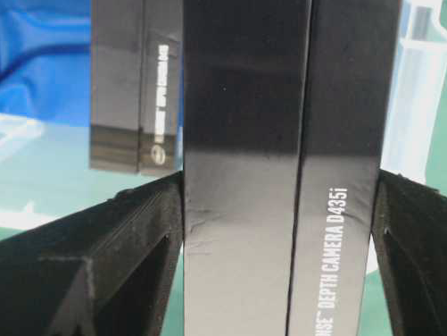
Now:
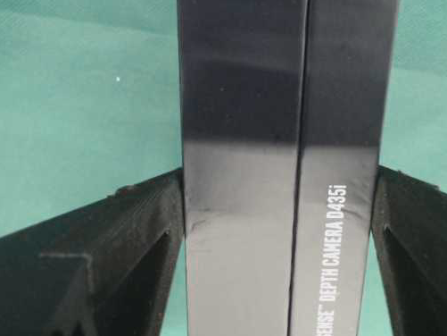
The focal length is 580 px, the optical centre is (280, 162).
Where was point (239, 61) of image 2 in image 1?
moved
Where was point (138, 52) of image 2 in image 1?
hidden
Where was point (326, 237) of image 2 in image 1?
moved
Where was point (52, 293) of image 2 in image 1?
on the gripper
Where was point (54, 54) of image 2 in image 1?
hidden
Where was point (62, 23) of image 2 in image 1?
hidden
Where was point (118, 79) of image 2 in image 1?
hidden
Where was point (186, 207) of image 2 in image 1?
moved
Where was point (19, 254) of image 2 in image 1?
on the gripper
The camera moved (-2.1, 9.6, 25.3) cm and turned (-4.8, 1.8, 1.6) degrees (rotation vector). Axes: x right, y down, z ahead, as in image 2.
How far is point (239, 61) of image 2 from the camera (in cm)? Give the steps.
In image 1: it moved, so can't triangulate
Estimated depth: about 13.1 cm
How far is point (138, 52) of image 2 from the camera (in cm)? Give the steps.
In image 1: hidden, so can't triangulate
Estimated depth: about 25.9 cm
